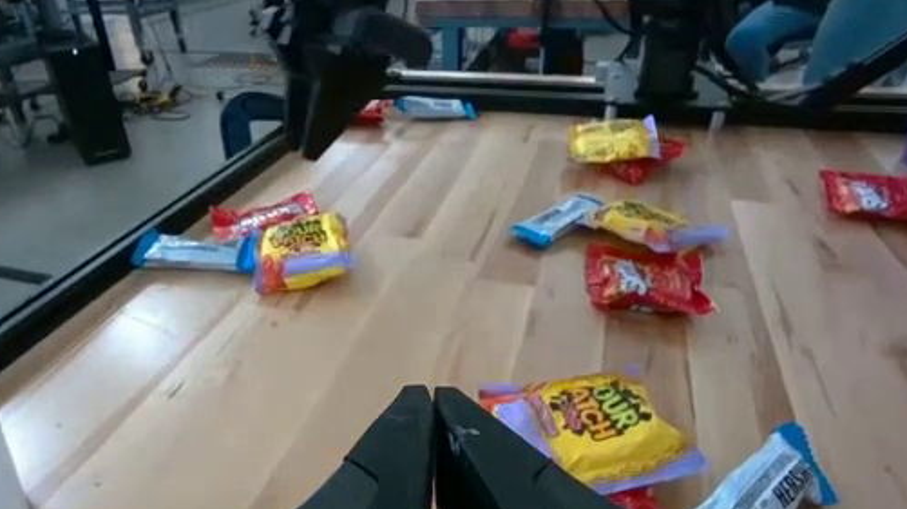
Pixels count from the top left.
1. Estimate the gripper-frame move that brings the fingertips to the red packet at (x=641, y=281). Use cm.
right: 14.4, down: 4.6 and forward: 24.0
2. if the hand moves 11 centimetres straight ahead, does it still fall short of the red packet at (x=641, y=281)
yes
